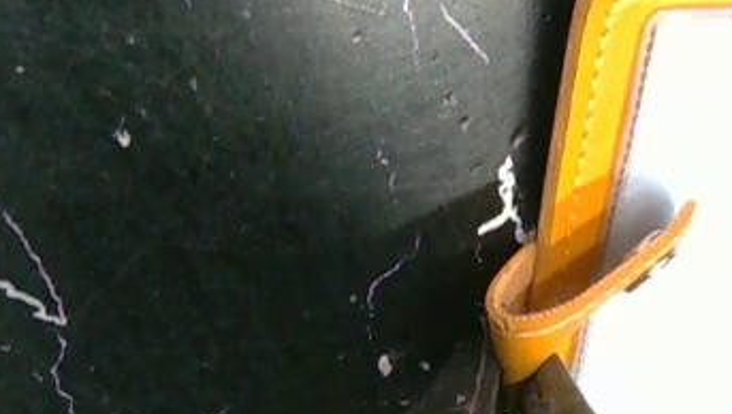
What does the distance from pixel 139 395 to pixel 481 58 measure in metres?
0.067

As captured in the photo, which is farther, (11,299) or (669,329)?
(669,329)

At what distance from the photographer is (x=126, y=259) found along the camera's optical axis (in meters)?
0.125

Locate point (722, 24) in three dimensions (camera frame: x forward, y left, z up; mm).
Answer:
(125, -50, 26)

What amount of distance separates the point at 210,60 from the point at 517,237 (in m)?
0.052

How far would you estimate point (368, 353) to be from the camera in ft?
0.465

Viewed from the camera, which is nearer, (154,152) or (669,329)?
(154,152)

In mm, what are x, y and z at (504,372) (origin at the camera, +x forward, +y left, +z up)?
(133, -21, -24)

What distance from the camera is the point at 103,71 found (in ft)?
0.371

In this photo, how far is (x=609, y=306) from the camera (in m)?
0.143

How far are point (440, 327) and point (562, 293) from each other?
0.020 m

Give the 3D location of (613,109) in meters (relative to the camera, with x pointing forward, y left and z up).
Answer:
(0.127, -0.035, 0.014)

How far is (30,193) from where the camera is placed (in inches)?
4.62

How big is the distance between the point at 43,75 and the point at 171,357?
0.139 ft

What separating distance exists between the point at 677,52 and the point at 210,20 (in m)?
0.062

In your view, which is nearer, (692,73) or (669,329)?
(692,73)

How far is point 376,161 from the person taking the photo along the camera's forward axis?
0.417 ft

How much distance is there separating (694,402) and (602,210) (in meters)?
0.046

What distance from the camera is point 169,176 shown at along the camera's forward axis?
12.1cm

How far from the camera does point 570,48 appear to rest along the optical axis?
12.3 centimetres

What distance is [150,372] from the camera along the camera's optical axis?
0.437ft
